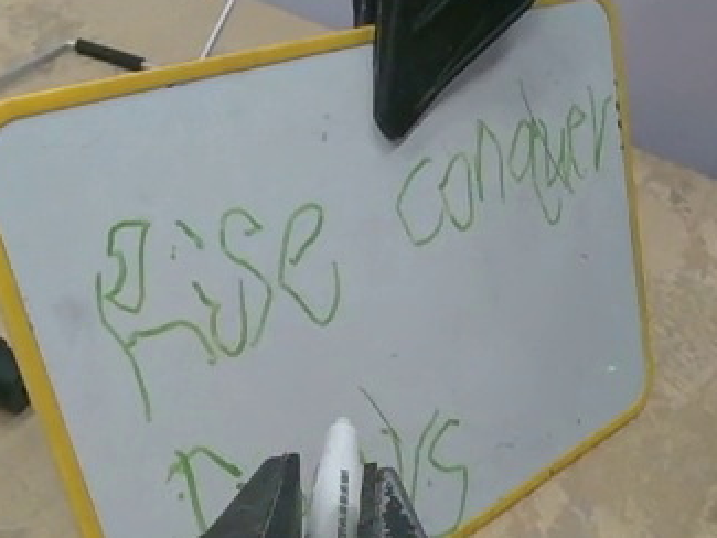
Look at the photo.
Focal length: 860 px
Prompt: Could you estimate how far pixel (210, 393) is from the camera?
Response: 11.3 in

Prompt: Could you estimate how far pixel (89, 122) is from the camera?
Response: 10.1 in

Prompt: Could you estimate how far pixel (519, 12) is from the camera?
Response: 13.0 in

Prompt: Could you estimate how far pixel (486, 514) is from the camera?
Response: 14.5 in

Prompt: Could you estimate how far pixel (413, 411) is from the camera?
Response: 13.5 in

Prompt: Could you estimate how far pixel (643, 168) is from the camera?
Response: 26.1 in

